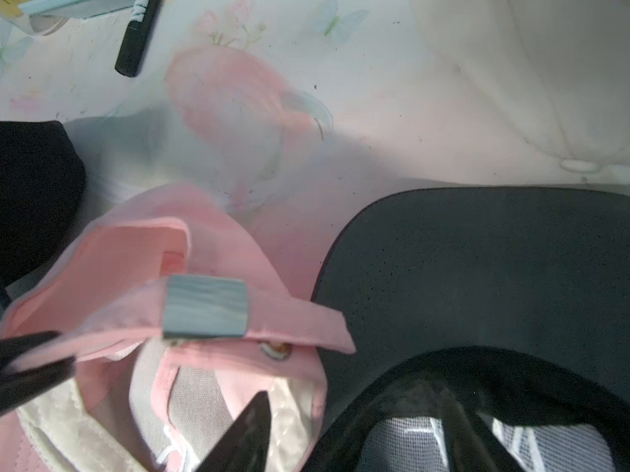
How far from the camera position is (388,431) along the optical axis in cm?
13.2

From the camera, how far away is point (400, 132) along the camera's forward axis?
17.1cm

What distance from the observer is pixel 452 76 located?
16.3cm

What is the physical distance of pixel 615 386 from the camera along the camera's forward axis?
9.3 centimetres

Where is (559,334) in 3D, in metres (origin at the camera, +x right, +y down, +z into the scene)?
(0.101, 0.038, 0.105)

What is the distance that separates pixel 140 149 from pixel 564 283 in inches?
12.31

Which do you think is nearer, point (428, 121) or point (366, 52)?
point (428, 121)

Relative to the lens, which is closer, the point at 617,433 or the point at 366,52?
the point at 617,433

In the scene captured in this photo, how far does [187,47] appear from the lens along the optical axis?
0.27m

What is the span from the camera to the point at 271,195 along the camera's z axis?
0.20 m

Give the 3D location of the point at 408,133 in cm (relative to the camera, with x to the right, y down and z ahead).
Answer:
(5.8, -5.9, 16.8)

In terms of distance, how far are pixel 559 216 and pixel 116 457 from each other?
0.933 ft

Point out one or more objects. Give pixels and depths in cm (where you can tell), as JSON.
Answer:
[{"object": "black cap", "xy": [509, 262], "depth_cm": 12.1}, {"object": "metal buckle", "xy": [203, 306]}]

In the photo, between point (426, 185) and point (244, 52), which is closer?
point (426, 185)

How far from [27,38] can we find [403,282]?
0.54 meters

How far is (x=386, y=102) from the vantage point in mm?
178

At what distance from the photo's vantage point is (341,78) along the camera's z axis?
19.5 cm

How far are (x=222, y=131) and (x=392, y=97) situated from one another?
0.13 meters
